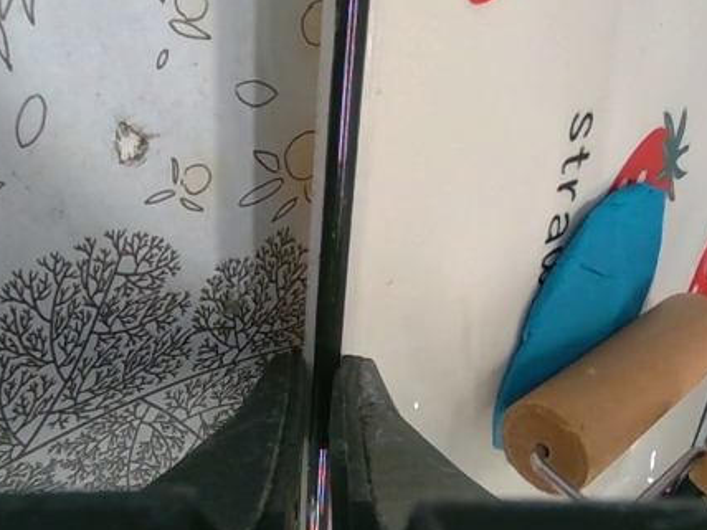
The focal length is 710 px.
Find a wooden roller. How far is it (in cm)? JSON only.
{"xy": [592, 410], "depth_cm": 20.8}
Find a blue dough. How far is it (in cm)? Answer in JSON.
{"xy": [587, 302], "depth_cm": 23.0}
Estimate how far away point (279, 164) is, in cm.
13.2
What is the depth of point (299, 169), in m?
0.135
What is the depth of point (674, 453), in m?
0.382
